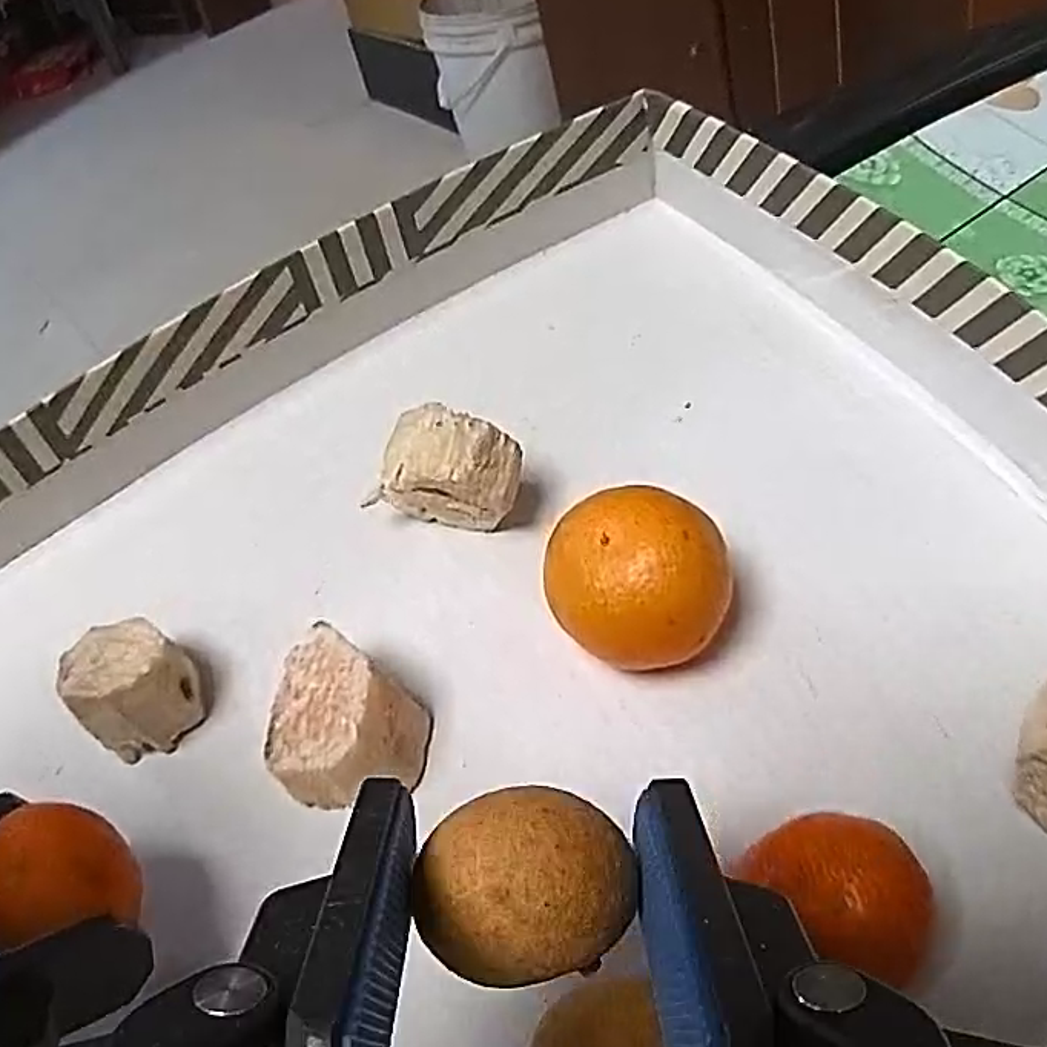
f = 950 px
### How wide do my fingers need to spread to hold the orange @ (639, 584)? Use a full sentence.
In reality, the orange @ (639, 584) is 33 mm wide.

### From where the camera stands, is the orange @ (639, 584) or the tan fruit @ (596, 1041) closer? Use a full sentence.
Weighing the orange @ (639, 584) against the tan fruit @ (596, 1041) for camera distance, the nearer is the tan fruit.

